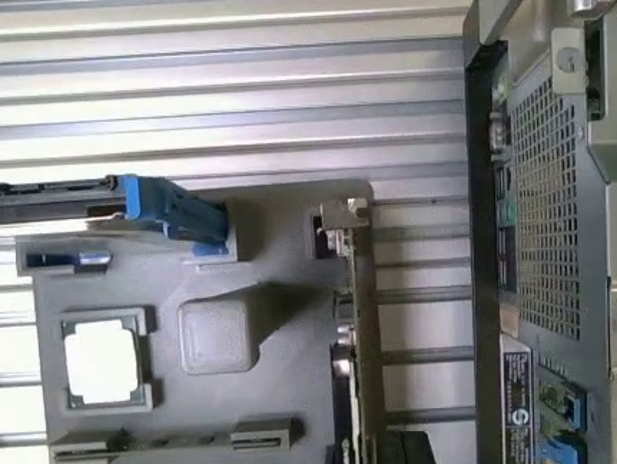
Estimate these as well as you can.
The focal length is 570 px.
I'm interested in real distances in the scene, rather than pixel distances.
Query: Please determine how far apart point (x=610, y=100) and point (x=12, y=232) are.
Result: About 22.5 cm
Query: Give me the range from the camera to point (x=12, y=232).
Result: About 21.9 cm
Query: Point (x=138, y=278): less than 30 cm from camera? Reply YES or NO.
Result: NO
